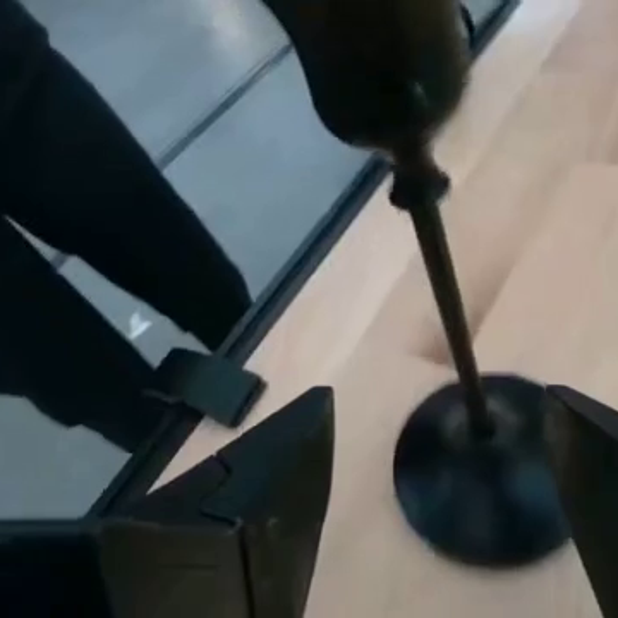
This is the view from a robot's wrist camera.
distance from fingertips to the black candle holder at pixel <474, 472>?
92 mm
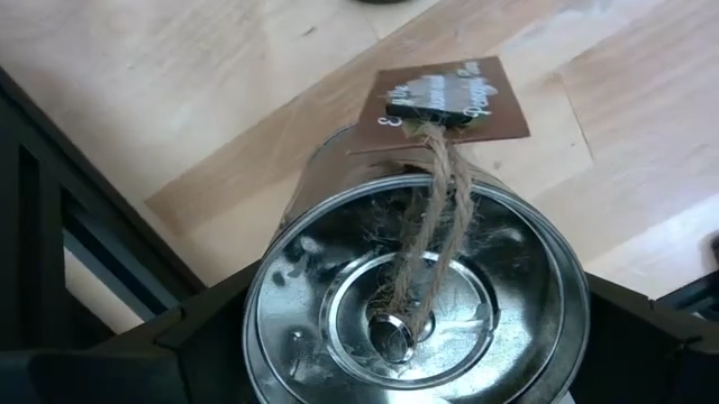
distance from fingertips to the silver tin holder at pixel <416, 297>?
38 mm
